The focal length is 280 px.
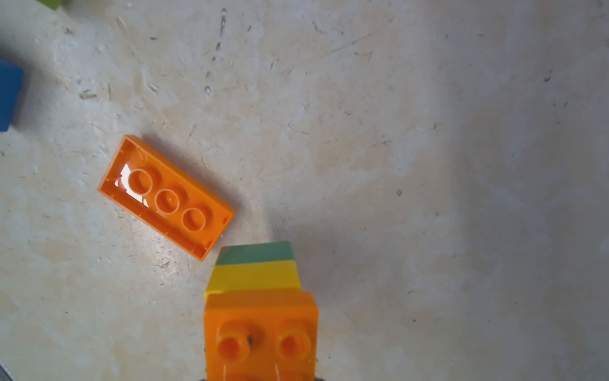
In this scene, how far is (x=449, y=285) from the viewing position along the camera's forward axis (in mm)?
183

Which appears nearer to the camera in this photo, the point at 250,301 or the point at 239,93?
the point at 250,301

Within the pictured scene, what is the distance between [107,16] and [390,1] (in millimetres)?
133

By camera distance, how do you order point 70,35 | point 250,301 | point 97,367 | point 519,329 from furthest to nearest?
1. point 519,329
2. point 97,367
3. point 70,35
4. point 250,301

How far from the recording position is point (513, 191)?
0.176 metres

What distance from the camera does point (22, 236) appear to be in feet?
0.453

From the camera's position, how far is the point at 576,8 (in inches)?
6.37

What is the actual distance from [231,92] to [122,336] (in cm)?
15.9

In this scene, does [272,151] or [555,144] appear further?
[555,144]

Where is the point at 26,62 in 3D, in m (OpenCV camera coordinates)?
(-0.137, -0.059, 0.126)

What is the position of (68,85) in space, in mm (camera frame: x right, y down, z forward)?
(-119, -49, 130)

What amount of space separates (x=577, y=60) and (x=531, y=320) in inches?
5.54

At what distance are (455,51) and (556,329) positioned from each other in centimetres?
17.9

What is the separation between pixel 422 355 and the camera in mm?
191

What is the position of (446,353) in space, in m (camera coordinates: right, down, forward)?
(0.094, 0.104, 0.194)

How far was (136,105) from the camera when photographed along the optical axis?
0.137 meters

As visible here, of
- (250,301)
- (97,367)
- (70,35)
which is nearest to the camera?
(250,301)

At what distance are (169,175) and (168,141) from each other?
0.018m

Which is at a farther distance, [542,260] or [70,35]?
[542,260]

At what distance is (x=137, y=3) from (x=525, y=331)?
0.287 metres

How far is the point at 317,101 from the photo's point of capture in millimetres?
151

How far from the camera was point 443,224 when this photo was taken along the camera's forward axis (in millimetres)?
174

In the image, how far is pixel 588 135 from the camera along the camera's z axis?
0.576 ft
